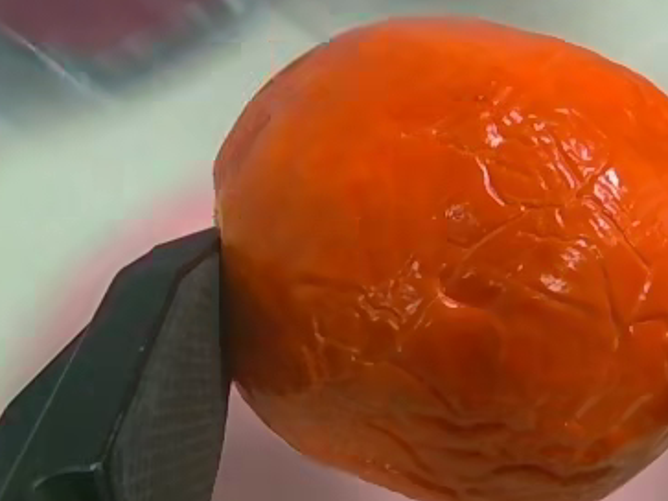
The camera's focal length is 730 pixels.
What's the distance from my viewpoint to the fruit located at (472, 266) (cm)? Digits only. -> 7.2
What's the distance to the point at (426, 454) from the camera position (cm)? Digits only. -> 7.9
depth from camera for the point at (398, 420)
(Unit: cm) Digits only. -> 7.8
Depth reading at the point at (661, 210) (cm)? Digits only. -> 7.6
